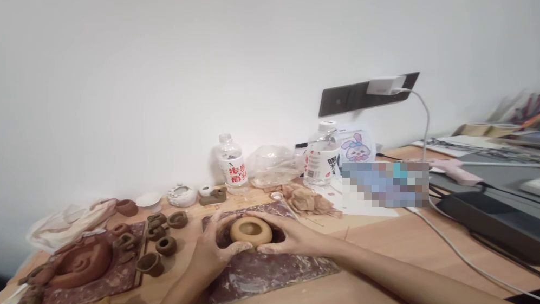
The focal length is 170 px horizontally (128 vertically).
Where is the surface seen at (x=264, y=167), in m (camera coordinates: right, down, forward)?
(-0.021, 0.062, 0.522)

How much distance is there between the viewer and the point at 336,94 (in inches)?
19.49

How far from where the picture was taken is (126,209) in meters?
0.348

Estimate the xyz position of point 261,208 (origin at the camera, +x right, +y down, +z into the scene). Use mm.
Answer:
(-21, 175, 398)

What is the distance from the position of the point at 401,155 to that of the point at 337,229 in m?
0.419

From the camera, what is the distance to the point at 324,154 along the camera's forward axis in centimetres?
41.0

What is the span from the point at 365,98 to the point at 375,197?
33.7 centimetres

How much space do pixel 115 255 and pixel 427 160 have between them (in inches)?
31.38

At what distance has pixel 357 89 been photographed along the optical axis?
51.3 centimetres

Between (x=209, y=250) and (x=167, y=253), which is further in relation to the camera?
(x=167, y=253)

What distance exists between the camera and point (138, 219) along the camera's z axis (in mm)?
354

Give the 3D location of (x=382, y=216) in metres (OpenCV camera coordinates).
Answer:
(0.214, 0.173, 0.408)

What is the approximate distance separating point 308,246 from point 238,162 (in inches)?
9.40

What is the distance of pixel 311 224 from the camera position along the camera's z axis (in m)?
0.377

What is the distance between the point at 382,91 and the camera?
0.491 meters

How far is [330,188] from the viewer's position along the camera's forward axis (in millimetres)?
496

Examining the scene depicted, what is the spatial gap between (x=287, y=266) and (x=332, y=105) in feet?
1.566

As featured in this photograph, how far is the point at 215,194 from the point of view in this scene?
1.338 feet

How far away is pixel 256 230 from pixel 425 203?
355mm
